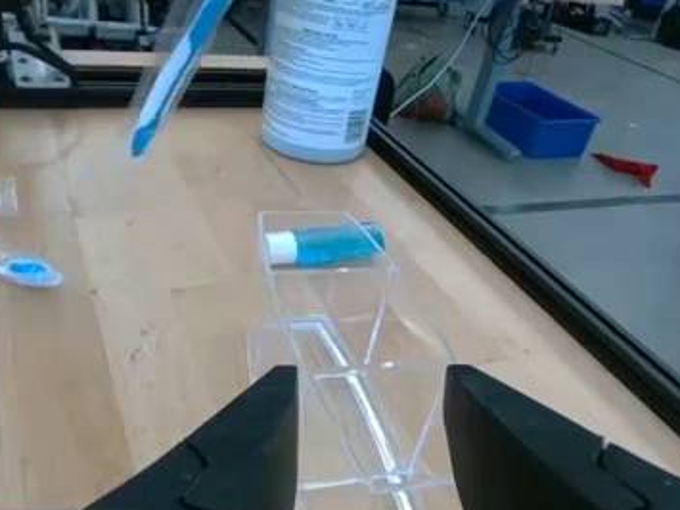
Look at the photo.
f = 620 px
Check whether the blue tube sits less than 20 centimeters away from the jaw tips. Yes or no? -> no
